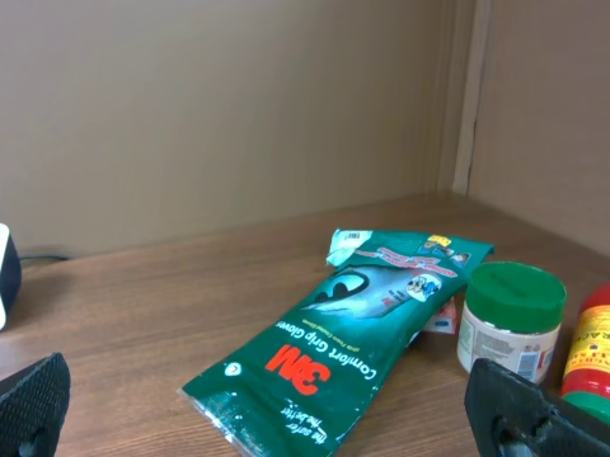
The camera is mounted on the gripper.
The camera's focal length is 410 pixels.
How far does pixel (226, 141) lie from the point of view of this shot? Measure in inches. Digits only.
23.3
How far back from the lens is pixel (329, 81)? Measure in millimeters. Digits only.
615
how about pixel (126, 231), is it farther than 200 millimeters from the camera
yes
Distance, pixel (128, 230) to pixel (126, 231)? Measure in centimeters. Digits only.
0.4
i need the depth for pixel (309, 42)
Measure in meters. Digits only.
0.582
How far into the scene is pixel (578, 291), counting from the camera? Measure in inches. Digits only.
18.5
